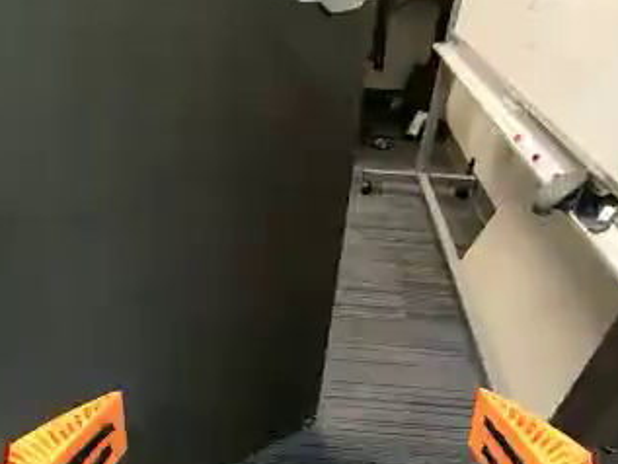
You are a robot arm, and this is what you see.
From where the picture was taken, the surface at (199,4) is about 56.7 centimeters away.
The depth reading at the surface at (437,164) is 247.3 centimeters.
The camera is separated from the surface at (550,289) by 118.6 centimeters.
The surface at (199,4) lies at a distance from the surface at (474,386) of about 122.0 centimeters.
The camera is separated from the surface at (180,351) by 79.8 centimeters.
